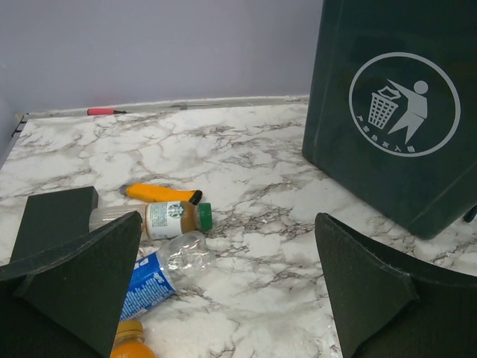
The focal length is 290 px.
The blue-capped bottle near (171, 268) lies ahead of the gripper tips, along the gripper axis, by 7.9 cm.
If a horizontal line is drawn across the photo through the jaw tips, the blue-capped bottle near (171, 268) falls below it.
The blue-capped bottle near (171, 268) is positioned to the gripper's left.
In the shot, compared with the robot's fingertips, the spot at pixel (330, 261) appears lower.
